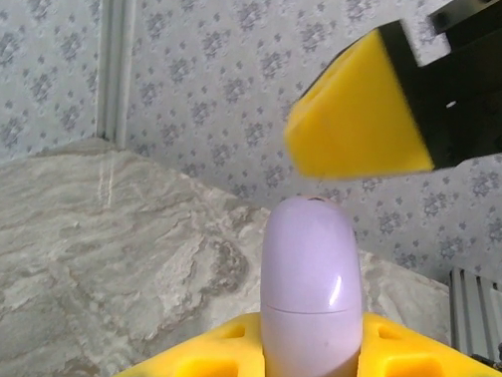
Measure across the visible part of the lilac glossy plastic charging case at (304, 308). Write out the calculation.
Real size ~ 1.9 cm
Endpoints: (261, 308), (362, 308)
Size in pixels = 362 - 261 = 101 px
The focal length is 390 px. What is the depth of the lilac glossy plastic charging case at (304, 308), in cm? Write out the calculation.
Depth = focal length * real size / size in pixels = 390 * 1.9 / 101 = 7.3 cm
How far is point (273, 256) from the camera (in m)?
0.075
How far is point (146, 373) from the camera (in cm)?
6.3
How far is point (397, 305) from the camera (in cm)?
56.2
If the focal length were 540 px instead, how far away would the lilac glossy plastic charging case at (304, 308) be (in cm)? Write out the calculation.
Depth = focal length * real size / size in pixels = 540 * 1.9 / 101 = 10.2 cm
